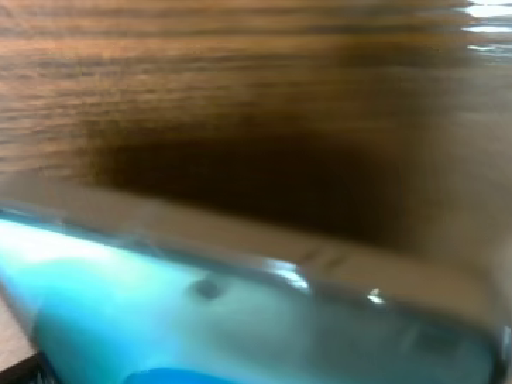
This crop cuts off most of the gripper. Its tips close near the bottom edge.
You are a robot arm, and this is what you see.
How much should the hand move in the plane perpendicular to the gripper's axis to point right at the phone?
Left by 1.0 cm; up by 1.6 cm

